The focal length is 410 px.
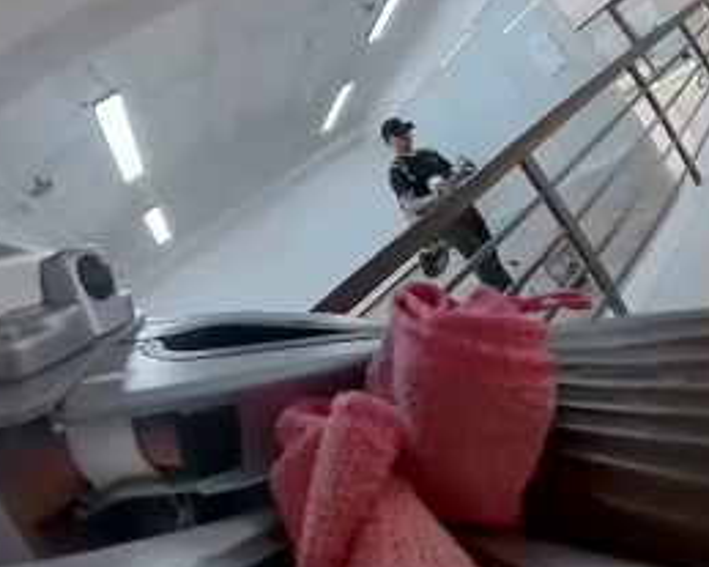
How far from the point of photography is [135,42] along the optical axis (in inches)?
121.02

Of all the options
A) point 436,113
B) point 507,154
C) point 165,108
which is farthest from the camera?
point 436,113

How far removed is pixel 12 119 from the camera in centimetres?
268.3

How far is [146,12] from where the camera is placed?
116.5 centimetres

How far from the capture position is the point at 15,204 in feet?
11.332

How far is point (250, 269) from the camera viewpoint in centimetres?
608.8

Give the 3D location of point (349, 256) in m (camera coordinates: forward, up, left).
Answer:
(6.449, 0.431, 0.084)

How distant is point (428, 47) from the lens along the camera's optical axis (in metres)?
5.232

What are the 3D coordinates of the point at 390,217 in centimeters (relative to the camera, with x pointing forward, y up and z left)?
(675.6, 108.6, -58.4)

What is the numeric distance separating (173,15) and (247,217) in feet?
11.173

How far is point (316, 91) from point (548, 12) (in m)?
3.629

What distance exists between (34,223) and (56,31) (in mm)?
3962

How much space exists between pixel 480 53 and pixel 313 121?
2.859 metres

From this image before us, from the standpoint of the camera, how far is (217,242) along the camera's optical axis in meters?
6.075

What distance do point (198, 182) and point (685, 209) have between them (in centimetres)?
587.3

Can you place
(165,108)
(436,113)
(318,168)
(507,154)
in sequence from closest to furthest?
(507,154) → (165,108) → (436,113) → (318,168)

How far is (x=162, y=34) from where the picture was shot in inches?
126.26

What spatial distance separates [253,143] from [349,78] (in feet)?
5.833

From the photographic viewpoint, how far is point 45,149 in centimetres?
325.3

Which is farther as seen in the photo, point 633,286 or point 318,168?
point 318,168

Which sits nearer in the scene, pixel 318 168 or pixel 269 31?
pixel 269 31

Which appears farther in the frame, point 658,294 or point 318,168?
point 318,168

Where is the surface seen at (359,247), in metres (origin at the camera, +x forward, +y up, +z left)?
(6.516, 0.565, -0.087)
